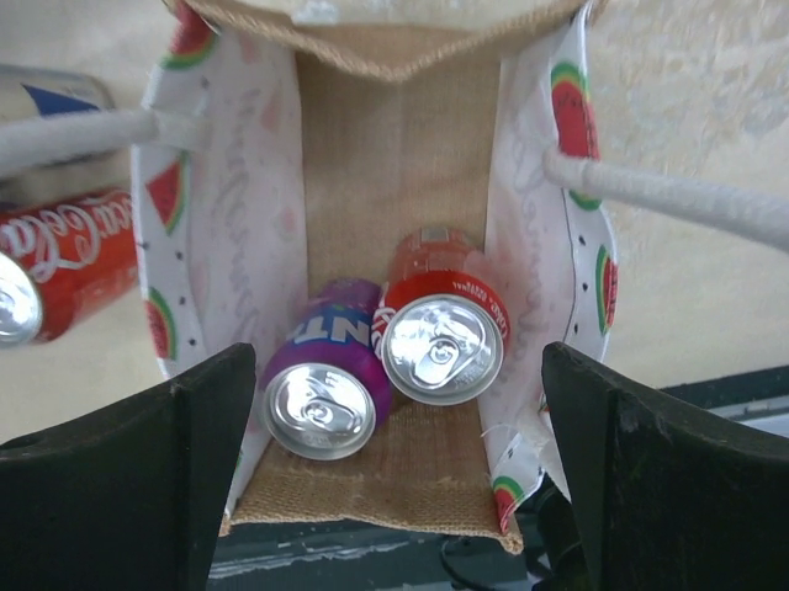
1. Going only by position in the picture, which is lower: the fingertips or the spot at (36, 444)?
the spot at (36, 444)
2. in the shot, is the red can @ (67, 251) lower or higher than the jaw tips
higher
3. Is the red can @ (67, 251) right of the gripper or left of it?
left
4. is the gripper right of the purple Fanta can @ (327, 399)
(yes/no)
yes
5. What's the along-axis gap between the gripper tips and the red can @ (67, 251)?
7.9 cm
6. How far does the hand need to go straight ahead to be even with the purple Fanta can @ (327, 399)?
2.5 cm
